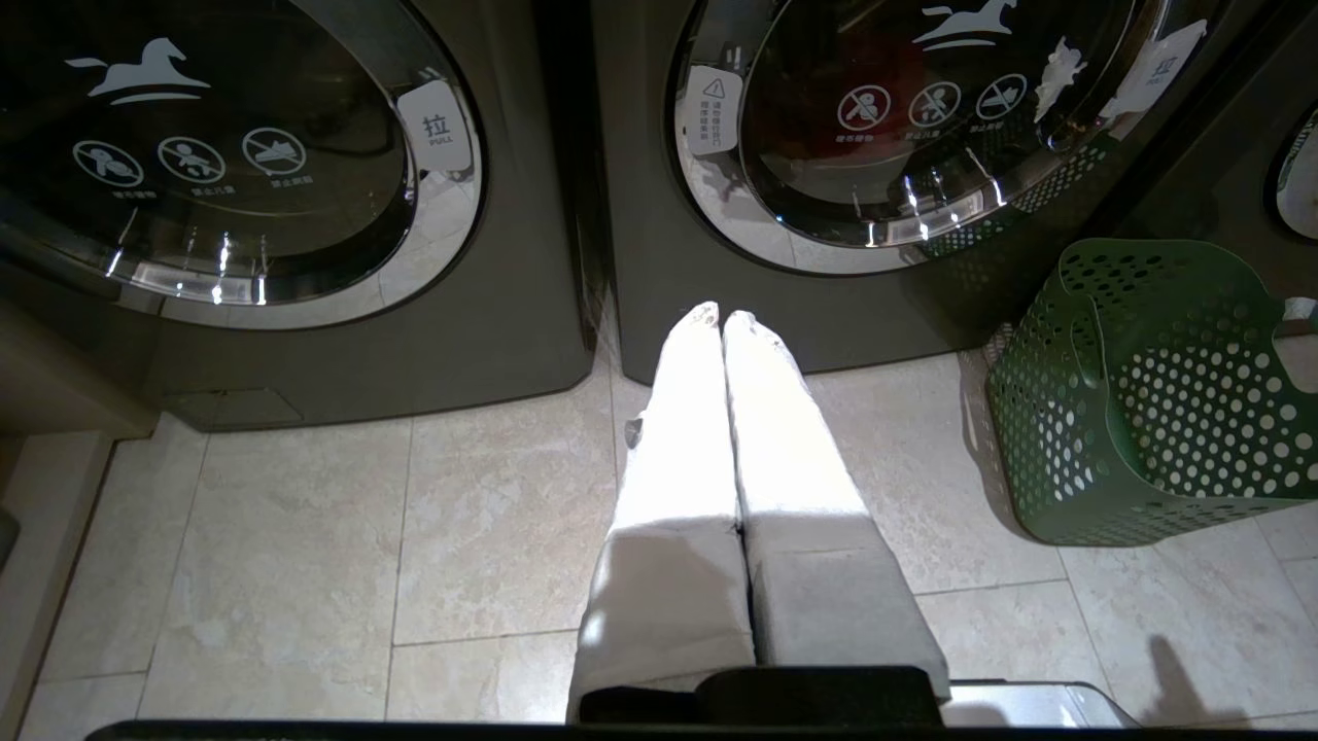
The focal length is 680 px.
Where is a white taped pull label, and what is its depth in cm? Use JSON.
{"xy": [427, 104], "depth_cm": 62.8}
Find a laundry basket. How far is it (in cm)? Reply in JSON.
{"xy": [1155, 418], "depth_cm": 102.6}
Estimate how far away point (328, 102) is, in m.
0.618
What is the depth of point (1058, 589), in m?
0.977
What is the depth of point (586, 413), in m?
1.138
